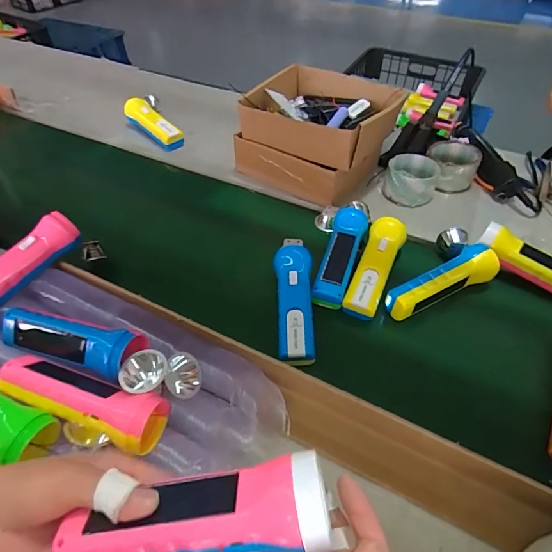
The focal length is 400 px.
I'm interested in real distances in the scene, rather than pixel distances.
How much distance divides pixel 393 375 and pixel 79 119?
32.65 inches

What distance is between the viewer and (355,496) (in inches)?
9.57

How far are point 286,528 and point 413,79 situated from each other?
5.230ft

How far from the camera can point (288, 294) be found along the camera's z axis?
49.4cm

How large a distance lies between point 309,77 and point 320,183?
0.240 meters

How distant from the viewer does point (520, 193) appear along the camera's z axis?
26.08 inches

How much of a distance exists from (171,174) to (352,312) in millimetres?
460

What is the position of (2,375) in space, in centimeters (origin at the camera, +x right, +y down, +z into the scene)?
(-25.3, 9.2, 36.5)

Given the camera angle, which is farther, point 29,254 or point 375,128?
point 375,128

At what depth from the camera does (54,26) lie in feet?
7.131

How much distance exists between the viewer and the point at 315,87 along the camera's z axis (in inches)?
28.99

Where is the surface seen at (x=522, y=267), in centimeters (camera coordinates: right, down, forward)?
(33.2, -1.1, 53.9)

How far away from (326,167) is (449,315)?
28.1 centimetres

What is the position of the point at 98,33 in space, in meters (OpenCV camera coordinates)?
(-0.988, -1.352, 2.177)

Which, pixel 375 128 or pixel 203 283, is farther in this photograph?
pixel 203 283

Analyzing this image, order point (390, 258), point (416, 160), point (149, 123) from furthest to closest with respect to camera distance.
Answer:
point (149, 123) > point (416, 160) > point (390, 258)

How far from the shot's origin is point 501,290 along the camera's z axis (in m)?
0.552

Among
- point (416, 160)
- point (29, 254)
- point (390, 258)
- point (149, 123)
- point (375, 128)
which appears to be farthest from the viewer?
point (149, 123)

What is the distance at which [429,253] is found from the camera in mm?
595

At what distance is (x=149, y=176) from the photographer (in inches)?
30.31

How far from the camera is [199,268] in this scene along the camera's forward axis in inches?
27.89

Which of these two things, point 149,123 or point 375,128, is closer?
point 375,128

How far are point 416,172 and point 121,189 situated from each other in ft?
1.862
